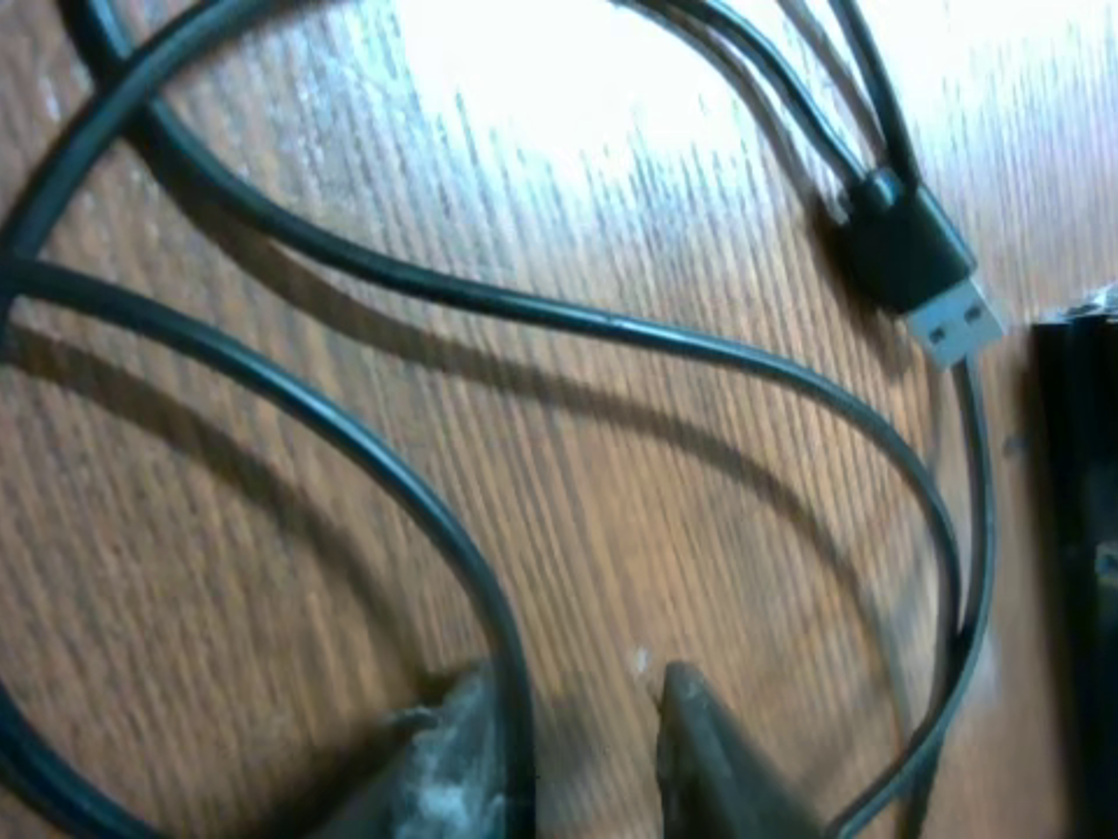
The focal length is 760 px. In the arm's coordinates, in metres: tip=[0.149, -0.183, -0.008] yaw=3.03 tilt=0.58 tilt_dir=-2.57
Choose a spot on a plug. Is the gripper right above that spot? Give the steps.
Plug: pixel (909, 264)
Spot straight below the gripper: (561, 675)
Gap right in the image ≈ 0.057 m
Gap up in the image ≈ 0.057 m
Image right, in the arm's axes = (cos(yaw), sin(yaw)) = (cos(3.03), sin(3.03)) = (-0.994, 0.111)
Image up, in the arm's axes = (-sin(yaw), cos(yaw)) = (-0.111, -0.994)
Move = gap right · image right + gap up · image up = 0.057 · (-0.994, 0.111) + 0.057 · (-0.111, -0.994) = (-0.063, -0.050) m
Goal = tip + move = (0.149, -0.183) + (-0.063, -0.050) = (0.086, -0.233) m
Distance to move = √((-0.063)² + (-0.050)²) = 0.080 m
Lined up (within 0.02 m)? 0.080 ≥ 0.02, so no
